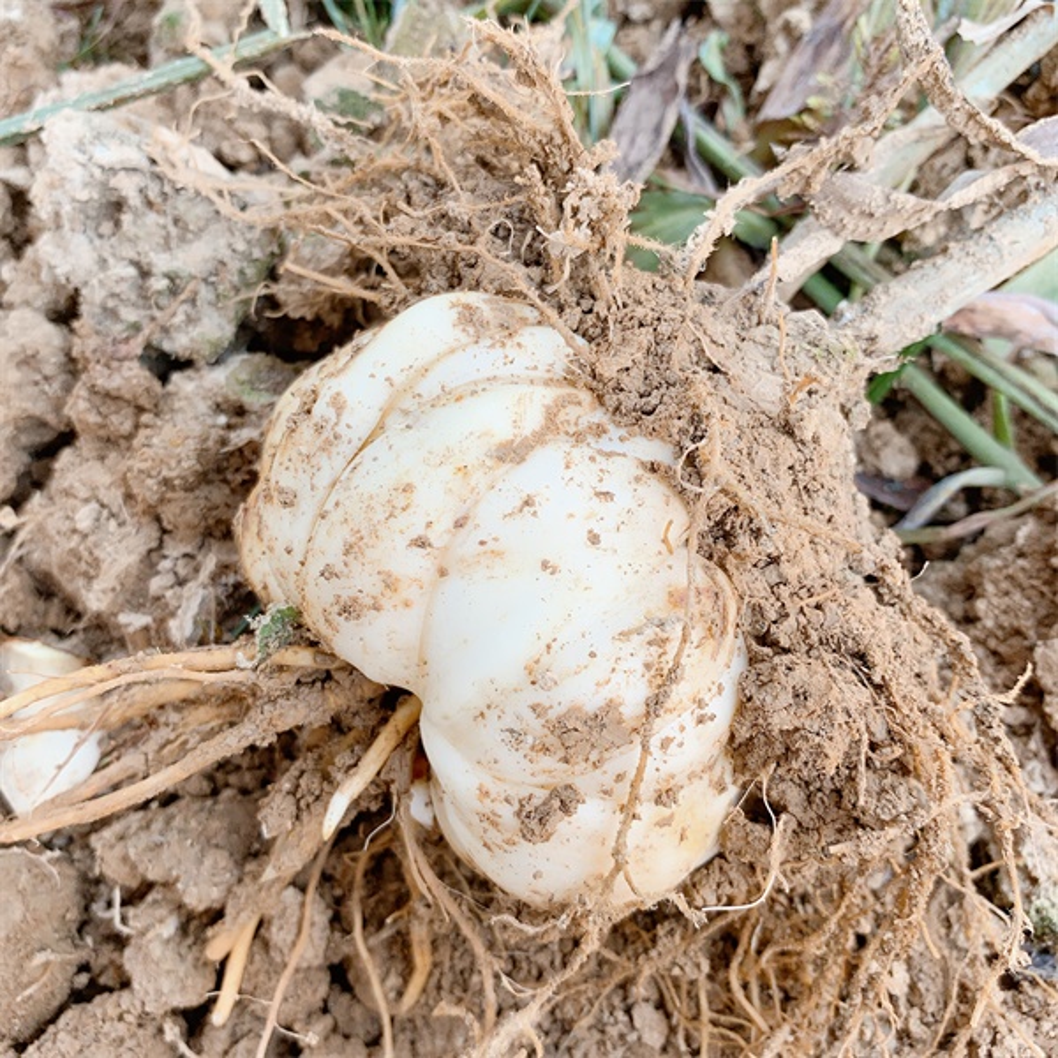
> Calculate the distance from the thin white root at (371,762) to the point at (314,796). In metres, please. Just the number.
0.013
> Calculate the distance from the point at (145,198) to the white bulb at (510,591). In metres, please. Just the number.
0.102
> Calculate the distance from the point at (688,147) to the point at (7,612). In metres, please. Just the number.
0.143
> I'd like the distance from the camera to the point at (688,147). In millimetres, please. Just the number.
286
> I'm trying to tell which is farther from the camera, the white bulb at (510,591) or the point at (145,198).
point at (145,198)
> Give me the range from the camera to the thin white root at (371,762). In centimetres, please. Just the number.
23.6
